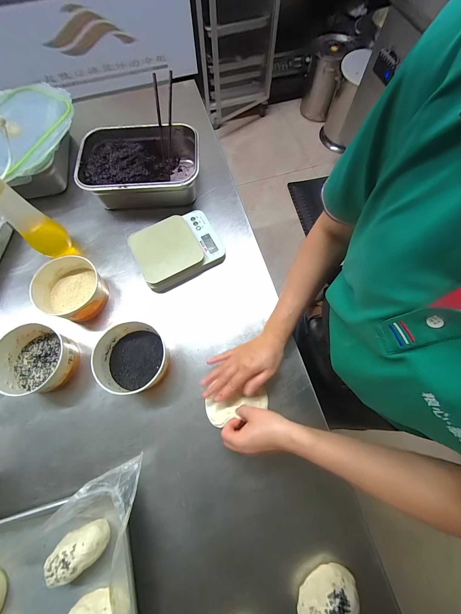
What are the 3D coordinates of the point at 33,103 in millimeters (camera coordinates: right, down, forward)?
(-488, -503, 616)

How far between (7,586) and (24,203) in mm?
643

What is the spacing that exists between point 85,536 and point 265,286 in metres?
0.566

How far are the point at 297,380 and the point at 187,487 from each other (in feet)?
0.894

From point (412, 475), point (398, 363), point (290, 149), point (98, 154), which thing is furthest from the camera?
point (290, 149)

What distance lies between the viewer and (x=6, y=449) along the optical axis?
45.6 centimetres

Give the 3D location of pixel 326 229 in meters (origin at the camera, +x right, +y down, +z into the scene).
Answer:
(0.149, -0.121, 0.388)

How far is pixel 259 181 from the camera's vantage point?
1580 mm

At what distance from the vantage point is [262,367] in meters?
0.428

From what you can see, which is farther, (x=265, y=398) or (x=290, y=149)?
(x=290, y=149)

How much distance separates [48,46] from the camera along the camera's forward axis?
4.780ft

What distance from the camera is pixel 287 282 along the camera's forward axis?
44.2cm

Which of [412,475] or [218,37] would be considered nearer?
[412,475]

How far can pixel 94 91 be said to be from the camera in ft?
5.954

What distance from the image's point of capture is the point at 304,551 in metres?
0.401

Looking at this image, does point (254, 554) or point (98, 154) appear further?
point (98, 154)

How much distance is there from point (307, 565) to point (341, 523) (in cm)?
8.6

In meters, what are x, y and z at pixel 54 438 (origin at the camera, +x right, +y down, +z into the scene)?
(-0.323, 0.243, 0.459)

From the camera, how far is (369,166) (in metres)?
0.243

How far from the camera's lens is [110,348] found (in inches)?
19.43

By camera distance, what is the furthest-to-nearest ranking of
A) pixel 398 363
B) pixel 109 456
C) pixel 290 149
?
1. pixel 290 149
2. pixel 109 456
3. pixel 398 363

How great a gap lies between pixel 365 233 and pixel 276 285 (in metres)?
1.235

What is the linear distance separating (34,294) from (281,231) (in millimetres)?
1315
